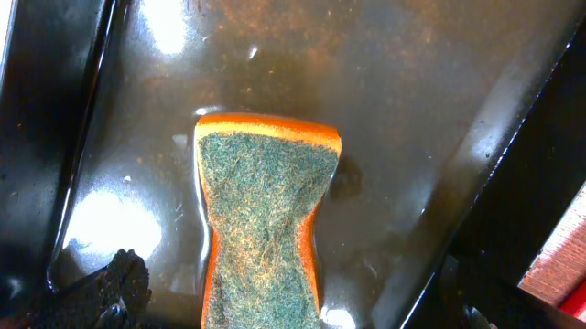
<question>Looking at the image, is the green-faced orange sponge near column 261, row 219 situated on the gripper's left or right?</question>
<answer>Left</answer>
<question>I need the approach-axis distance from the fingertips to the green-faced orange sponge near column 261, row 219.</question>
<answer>2.9 cm</answer>
